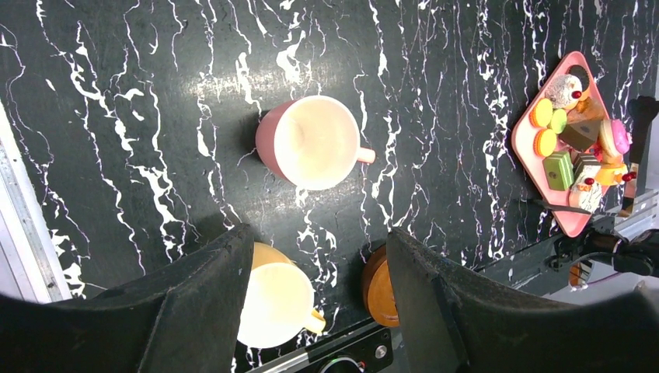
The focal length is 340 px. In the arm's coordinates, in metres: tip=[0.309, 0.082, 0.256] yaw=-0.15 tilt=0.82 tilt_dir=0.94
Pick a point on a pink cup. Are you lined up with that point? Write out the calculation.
Pink cup: pixel (309, 151)
Spot straight below the gripper: (221, 172)
Error right in the image ≈ 0.092 m
Error up in the image ≈ 0.021 m
Image right, in the arm's axes = (cos(yaw), sin(yaw)) = (cos(-0.15), sin(-0.15)) = (0.989, -0.149)
Image up, in the arm's axes = (-sin(yaw), cos(yaw)) = (0.149, 0.989)
Move = error right · image right + error up · image up = 0.092 · (0.989, -0.149) + 0.021 · (0.149, 0.989) = (0.094, 0.007) m
Target = tip + move = (0.309, 0.082) + (0.094, 0.007) = (0.403, 0.089) m
Length of the move = √(0.094² + 0.007²) = 0.094 m
Lined up (within 0.02 m)? 0.094 ≥ 0.02, so no
